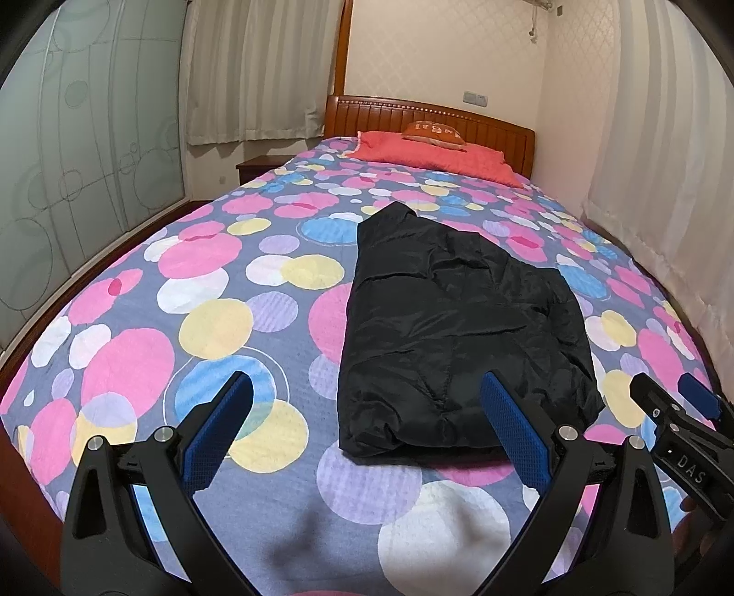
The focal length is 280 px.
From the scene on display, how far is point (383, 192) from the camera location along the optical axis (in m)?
0.852

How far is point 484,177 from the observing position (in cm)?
125.2

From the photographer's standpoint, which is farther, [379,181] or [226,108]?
[226,108]

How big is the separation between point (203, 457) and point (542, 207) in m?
1.315

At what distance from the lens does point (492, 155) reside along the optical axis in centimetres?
137.4

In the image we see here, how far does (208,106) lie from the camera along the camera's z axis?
60.25 inches

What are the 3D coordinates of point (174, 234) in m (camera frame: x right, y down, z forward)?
(-0.424, -0.135, 0.506)

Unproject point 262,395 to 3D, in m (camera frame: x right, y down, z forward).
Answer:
(-0.104, 0.098, 0.254)

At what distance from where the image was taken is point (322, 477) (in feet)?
0.635

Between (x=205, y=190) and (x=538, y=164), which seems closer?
(x=538, y=164)

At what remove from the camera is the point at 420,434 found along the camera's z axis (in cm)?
17.5

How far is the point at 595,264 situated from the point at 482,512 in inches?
29.52

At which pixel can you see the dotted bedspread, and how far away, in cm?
[215,321], 32.4 cm

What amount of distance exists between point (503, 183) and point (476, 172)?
0.147m

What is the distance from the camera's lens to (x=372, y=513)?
17.0 cm

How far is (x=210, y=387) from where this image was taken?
9.80 inches

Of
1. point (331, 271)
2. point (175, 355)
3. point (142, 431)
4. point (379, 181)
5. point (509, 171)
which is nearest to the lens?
point (142, 431)

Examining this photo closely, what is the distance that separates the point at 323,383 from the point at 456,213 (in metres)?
0.634
